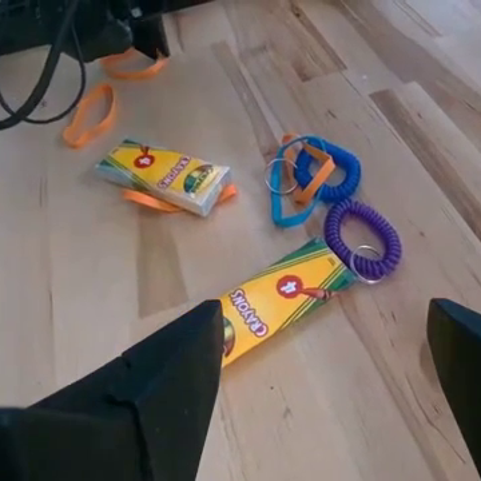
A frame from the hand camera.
- Stitching this image onto the right end of a panorama, would the purple coil sit nearer the stitch line than the far edge?
- no
- Suppose another picture is butted against this photo's right edge. Is the purple coil nearer that shared border than the opposite edge?
- yes
